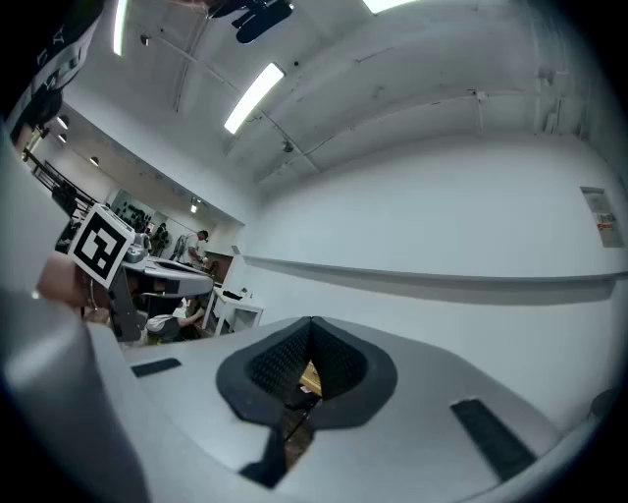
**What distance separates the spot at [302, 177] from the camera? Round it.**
around 2.6 m

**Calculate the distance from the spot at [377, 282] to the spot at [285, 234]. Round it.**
around 1.5 m

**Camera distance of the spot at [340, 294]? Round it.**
around 1.4 m

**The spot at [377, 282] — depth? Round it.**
around 1.2 m

